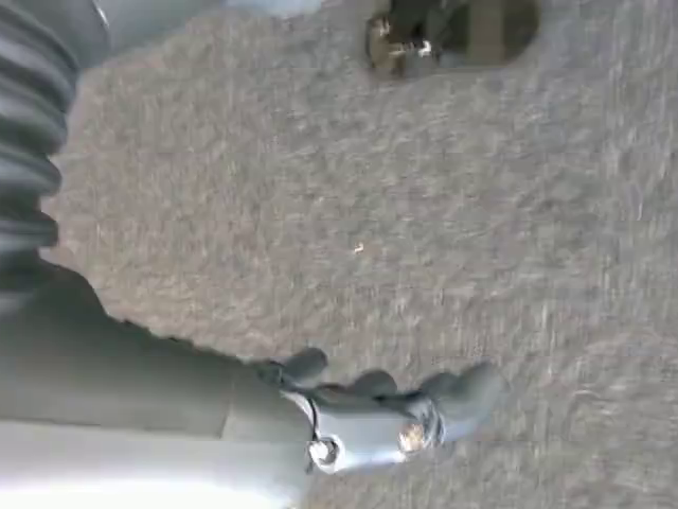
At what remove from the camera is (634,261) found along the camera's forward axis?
1.292ft

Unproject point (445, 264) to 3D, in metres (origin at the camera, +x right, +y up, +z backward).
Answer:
(0.113, -0.011, -0.481)

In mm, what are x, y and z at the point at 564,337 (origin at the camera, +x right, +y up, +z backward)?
(217, -80, -427)

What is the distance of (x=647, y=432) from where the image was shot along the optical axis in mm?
397

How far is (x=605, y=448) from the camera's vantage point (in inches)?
16.32

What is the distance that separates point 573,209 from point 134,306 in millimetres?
639

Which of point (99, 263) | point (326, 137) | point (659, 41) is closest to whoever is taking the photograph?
point (659, 41)

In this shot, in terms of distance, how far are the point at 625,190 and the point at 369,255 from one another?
263 millimetres

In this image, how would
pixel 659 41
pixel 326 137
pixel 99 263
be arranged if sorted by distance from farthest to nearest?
pixel 99 263
pixel 326 137
pixel 659 41

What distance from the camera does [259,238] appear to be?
60.1cm

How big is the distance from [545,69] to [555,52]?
0.055 feet

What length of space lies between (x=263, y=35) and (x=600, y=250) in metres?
0.460

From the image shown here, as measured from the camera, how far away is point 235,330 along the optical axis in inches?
24.92

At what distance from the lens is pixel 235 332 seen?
2.078ft

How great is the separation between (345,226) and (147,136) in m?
0.358

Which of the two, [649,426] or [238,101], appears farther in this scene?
[238,101]

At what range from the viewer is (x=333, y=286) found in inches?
21.72

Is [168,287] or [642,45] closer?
[642,45]

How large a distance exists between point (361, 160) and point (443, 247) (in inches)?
5.36

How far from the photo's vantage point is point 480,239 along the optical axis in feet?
1.511

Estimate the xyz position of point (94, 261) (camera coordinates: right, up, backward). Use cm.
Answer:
(-40.2, -1.2, -77.6)

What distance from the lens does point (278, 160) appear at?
57.9 centimetres

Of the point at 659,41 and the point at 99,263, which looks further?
the point at 99,263
